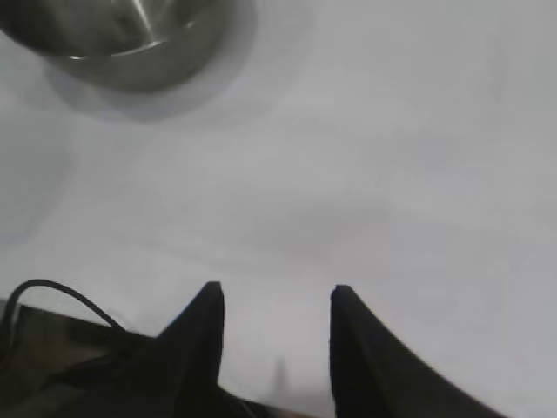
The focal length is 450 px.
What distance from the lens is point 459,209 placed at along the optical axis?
0.331 meters

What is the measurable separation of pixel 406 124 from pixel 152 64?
20.4cm

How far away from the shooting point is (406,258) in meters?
0.319

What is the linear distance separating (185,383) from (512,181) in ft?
1.064

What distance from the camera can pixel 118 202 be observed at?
0.357m

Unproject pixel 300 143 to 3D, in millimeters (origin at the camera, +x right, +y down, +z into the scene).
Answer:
(16, -46, 367)

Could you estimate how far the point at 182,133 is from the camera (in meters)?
0.380

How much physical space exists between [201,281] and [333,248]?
9.9cm

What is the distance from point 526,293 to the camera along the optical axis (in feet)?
0.992

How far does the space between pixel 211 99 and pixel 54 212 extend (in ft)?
0.519

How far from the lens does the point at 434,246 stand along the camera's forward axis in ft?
1.053

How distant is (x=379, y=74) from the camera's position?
388 millimetres

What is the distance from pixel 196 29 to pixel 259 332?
222mm

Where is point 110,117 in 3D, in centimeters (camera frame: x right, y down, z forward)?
(-14.9, -7.2, 39.3)

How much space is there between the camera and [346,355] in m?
0.101

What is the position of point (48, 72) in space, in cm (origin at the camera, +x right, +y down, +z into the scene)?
(-21.7, -11.8, 41.9)

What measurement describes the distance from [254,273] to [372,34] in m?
0.242

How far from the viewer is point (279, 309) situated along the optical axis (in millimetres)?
311
